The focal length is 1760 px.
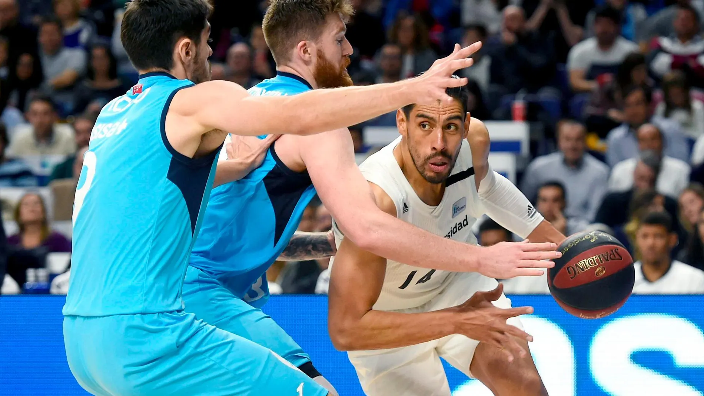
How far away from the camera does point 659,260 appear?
40.9 feet

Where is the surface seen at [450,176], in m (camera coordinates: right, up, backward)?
(0.45, 0.10, -8.12)

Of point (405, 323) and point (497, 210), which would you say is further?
point (497, 210)

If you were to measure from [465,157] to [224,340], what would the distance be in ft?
9.24

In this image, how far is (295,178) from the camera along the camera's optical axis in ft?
23.1

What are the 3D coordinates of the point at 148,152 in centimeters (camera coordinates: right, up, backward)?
(-66, 15, -572)

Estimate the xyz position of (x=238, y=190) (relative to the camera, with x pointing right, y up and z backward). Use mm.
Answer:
(-456, 31, -7074)

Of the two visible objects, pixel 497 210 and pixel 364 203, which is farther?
pixel 497 210

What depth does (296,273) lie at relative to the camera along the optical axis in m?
14.1

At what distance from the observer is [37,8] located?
980 inches

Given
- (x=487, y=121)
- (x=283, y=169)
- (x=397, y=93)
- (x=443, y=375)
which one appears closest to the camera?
(x=397, y=93)

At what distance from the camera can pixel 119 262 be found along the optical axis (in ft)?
18.6

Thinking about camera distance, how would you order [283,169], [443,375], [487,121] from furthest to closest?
[487,121]
[443,375]
[283,169]

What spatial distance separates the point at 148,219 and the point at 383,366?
295 cm

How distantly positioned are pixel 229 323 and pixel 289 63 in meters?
1.31

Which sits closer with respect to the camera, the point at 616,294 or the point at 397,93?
the point at 397,93

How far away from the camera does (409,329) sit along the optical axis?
714cm

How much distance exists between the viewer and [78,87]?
21.5 metres

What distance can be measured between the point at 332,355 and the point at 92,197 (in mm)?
3942

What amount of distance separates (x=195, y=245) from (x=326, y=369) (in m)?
2.63

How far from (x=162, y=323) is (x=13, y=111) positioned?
16.0 m

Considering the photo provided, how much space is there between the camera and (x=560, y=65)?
71.6 feet

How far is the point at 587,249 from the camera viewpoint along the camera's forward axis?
7.55 meters
